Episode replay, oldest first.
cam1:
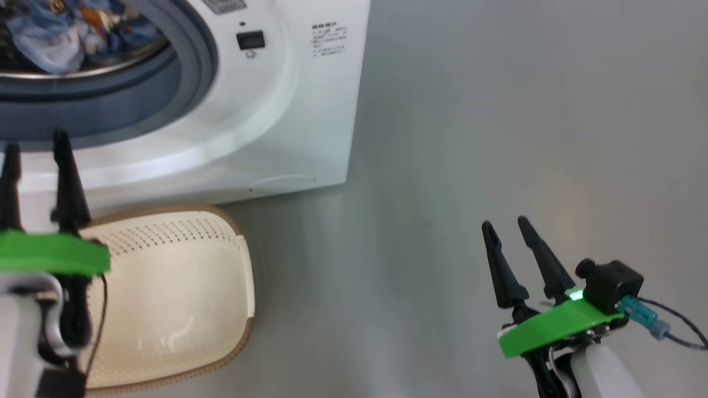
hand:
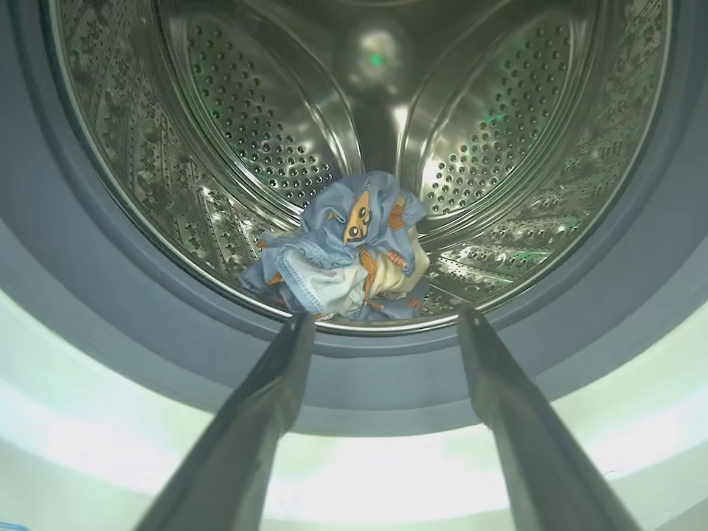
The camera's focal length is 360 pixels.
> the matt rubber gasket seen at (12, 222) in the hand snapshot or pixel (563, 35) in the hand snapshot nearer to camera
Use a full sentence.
Of the matt rubber gasket seen at (12, 222) in the hand snapshot and pixel (563, 35) in the hand snapshot, the lower depth value goes to the matt rubber gasket seen at (12, 222) in the hand snapshot.
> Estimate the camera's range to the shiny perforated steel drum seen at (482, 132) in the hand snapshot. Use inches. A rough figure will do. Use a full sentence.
The shiny perforated steel drum seen at (482, 132) in the hand snapshot sits 17in from the camera.
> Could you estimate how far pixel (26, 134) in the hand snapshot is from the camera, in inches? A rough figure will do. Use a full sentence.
The z-distance from the camera to pixel (26, 134) in the hand snapshot is 6in.
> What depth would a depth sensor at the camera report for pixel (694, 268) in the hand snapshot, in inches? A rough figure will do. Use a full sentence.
The distance from the camera to pixel (694, 268) in the hand snapshot comes out to 6in.
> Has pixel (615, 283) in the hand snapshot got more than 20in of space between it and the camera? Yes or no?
No.
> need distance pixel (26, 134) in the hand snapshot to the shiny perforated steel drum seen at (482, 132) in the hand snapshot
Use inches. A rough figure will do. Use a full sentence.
The distance of pixel (26, 134) in the hand snapshot from the shiny perforated steel drum seen at (482, 132) in the hand snapshot is about 17in.
